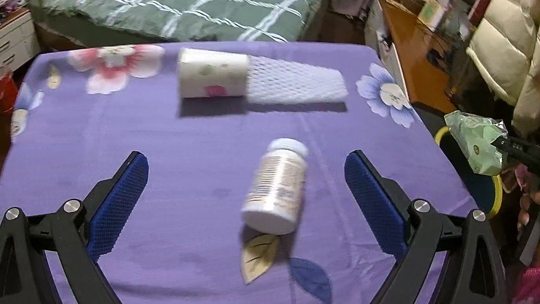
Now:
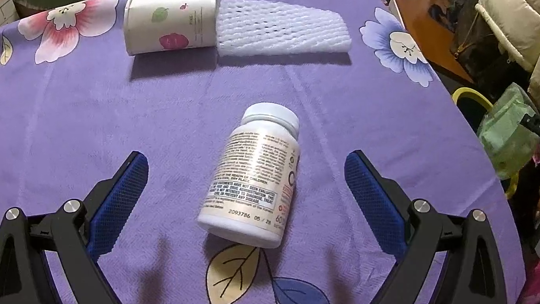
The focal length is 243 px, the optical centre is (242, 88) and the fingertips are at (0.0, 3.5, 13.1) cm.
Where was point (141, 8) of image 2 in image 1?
[192, 63]
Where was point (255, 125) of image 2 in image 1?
[277, 152]
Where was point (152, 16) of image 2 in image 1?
[200, 70]
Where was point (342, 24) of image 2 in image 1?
[341, 80]
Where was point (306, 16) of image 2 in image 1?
[314, 73]
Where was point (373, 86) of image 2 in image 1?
[364, 127]
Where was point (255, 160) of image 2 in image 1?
[280, 173]
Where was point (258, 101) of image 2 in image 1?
[278, 137]
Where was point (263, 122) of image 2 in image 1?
[283, 150]
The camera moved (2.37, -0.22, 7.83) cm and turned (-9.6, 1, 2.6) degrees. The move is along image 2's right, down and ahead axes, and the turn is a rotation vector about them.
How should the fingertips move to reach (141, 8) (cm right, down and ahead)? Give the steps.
Match in image 1: (192, 63)
Lens distortion: too large to triangulate
Depth ≈ 20.0 cm
Right of the camera ≈ -9.3 cm
Down from the camera ≈ -7.3 cm
From the fingertips = (right, down, depth) − fingertips = (-9.3, -7.3, 20.0) − (0.0, 3.5, 13.1) = (-9.3, -10.8, 6.9) cm
Would the fingertips close on that exact spot? no
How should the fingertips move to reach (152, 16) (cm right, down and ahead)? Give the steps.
Match in image 1: (200, 70)
Lens distortion: too large to triangulate
Depth ≈ 20.1 cm
Right of the camera ≈ -8.1 cm
Down from the camera ≈ -6.4 cm
From the fingertips = (right, down, depth) − fingertips = (-8.1, -6.4, 20.1) − (0.0, 3.5, 13.1) = (-8.1, -9.9, 7.0) cm
Would the fingertips close on that exact spot? no
